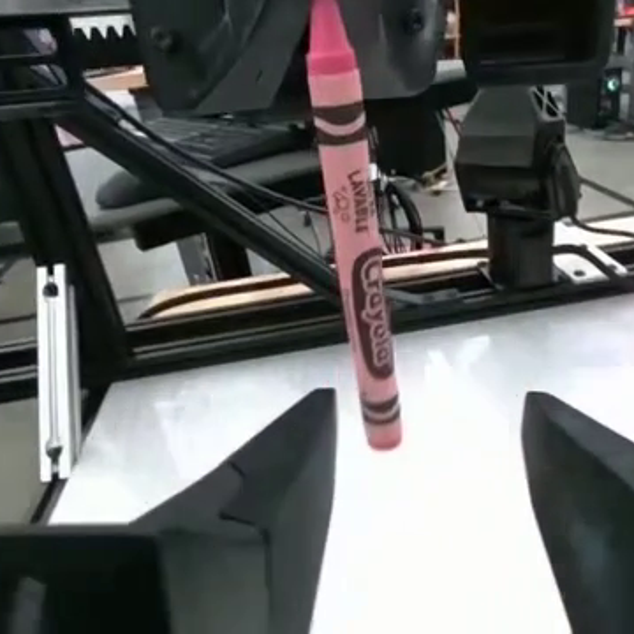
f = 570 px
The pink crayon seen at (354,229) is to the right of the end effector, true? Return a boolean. False
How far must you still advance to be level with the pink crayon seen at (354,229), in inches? Estimated 0.2 in.
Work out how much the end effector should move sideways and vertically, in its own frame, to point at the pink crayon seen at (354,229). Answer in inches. Move the gripper 0.5 in left and 1.4 in up.
